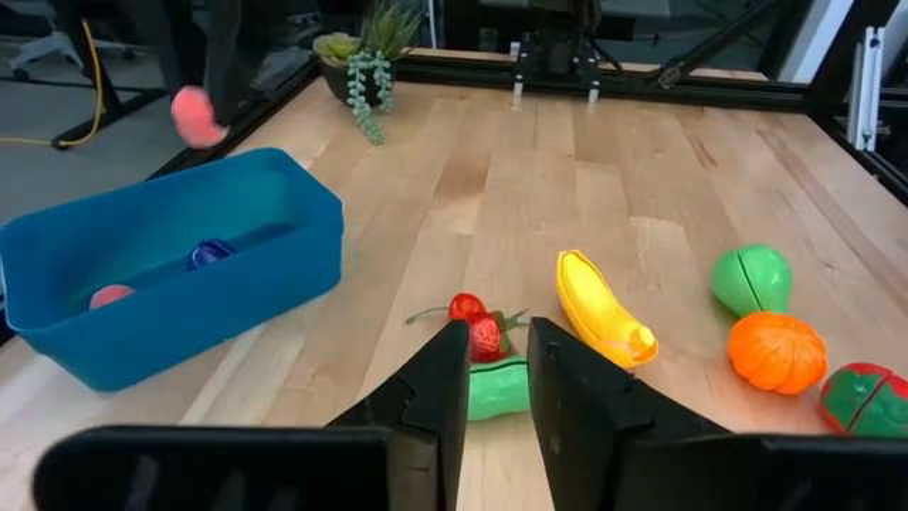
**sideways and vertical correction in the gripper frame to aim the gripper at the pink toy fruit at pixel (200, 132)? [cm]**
left: 15.3 cm, up: 3.6 cm

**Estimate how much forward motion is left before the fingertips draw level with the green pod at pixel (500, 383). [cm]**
11.4 cm

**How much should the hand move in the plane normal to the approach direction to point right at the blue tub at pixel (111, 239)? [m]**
left: 0.266 m, down: 0.044 m

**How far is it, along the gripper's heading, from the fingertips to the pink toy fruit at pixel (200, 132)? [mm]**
164 mm

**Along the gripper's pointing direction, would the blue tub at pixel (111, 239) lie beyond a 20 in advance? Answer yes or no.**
no

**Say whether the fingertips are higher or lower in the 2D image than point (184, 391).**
higher

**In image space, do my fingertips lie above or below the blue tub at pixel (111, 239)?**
below

